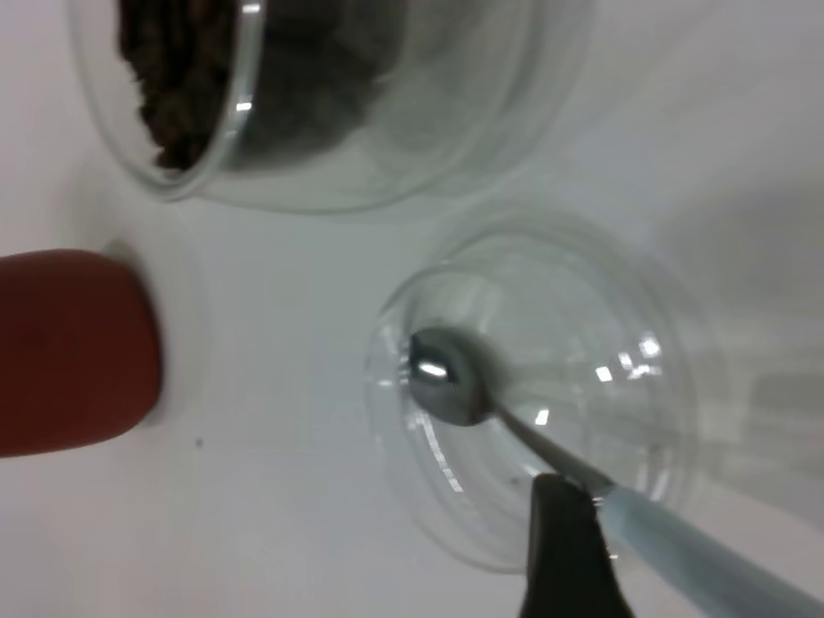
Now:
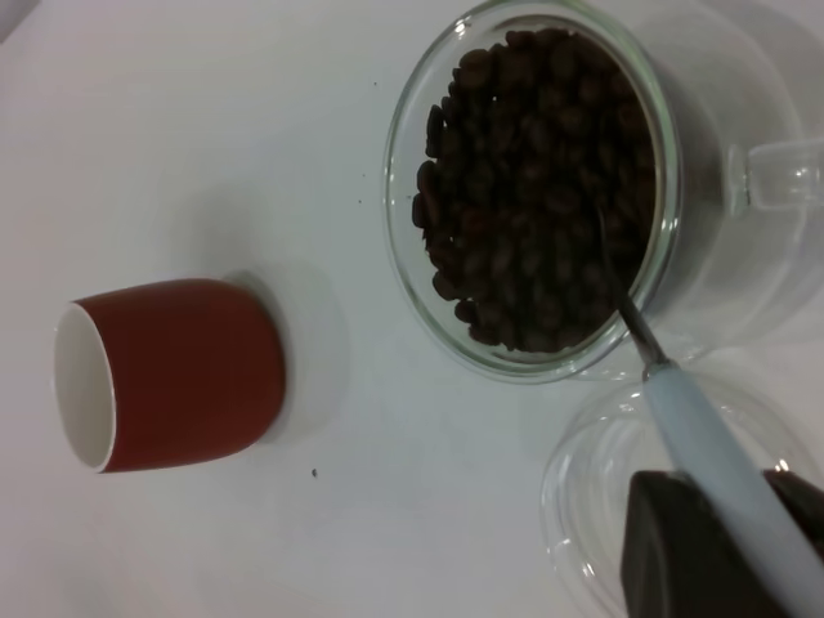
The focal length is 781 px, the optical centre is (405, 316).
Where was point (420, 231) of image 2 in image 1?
[132, 62]
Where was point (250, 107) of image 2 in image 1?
[100, 64]
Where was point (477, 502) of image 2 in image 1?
[335, 432]
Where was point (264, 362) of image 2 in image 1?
[132, 328]
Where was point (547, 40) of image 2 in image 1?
out of view
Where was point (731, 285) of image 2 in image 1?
[516, 94]
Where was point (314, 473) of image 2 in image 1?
[196, 443]
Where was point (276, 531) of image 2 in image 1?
[178, 520]
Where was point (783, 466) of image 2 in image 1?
[597, 294]
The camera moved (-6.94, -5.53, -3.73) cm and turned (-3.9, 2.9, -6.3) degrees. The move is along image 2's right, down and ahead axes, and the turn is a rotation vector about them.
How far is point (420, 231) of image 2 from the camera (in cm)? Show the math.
Same point in image 1: (132, 62)
Lens distortion: small
Corrected for the turn = (132, 62) rotated by (3.9, -2.9, 6.3) degrees = (113, -36)
Disparity in x = 113 - 420 = -307 px
Pixels from centre = 113 - 405 = -292 px
Depth = (focal length × move right - pixels from centre × move ahead) / disparity = (781 × (-6.94) - (-292) × (-3.73)) / (-307) = (-5420.14 - 1089.16) / (-307) = -6509.3 / (-307) = 21.2 cm
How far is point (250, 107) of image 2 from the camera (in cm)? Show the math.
Same point in image 1: (100, 64)
Lens distortion: small
Corrected for the turn = (100, 64) rotated by (3.9, -2.9, 6.3) degrees = (79, -38)
Disparity in x = 79 - 250 = -171 px
Pixels from centre = 79 - 405 = -326 px
Depth = (focal length × move right - pixels from centre × move ahead) / disparity = (781 × (-6.94) - (-326) × (-3.73)) / (-171) = (-5420.14 - 1215.98) / (-171) = -6636.12 / (-171) = 38.8 cm
